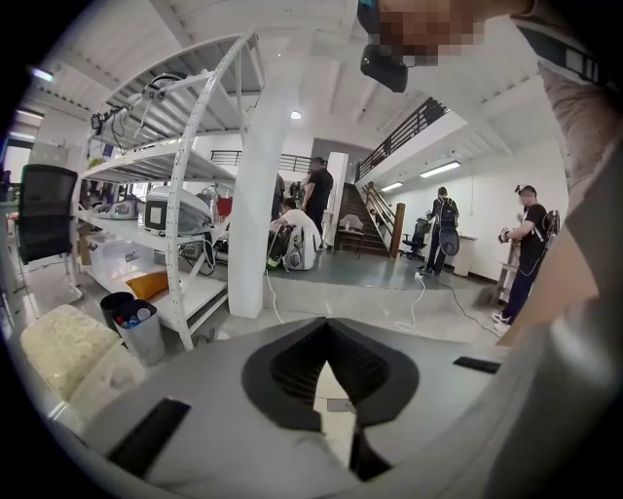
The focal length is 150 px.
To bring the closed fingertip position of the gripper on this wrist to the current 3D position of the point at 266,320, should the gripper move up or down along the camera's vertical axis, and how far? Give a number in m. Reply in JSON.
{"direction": "down", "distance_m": 0.470}

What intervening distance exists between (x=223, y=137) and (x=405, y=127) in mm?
7003

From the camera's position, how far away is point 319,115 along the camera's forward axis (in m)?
4.908

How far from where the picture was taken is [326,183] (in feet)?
6.922

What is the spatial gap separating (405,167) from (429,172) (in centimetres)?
65.8

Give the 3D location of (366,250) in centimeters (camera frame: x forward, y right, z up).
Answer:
(297.4, 98.9, -9.3)

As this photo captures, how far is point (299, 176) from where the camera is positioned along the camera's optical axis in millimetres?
5508

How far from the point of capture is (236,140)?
5.077 m

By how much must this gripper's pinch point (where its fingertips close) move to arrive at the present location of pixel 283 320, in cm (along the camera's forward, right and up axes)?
(87.5, -26.4, -48.3)

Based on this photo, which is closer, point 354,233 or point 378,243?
point 354,233

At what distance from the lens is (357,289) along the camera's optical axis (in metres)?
1.124

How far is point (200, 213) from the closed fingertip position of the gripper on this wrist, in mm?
840

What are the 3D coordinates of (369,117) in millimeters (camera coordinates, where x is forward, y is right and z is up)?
(4566, 2009, 5165)

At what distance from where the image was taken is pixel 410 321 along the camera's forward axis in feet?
3.753

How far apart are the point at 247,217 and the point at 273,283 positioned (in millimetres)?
509

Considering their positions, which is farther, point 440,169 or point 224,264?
point 440,169

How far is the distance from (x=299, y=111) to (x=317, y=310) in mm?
7053

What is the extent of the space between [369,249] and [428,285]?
5.608ft

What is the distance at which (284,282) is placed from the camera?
106.3 cm

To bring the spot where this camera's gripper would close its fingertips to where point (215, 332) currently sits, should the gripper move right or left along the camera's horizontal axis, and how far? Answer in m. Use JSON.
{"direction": "left", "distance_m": 0.619}

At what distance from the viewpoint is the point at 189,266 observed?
97.4cm

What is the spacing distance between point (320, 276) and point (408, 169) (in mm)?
3690

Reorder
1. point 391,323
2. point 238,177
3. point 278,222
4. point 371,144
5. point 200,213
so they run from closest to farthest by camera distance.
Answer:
1. point 200,213
2. point 238,177
3. point 391,323
4. point 278,222
5. point 371,144

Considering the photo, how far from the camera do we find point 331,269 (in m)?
1.474

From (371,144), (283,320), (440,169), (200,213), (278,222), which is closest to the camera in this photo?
(200,213)

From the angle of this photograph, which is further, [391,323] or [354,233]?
[354,233]

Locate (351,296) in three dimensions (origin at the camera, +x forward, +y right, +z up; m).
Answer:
(1.127, 0.263, -0.404)
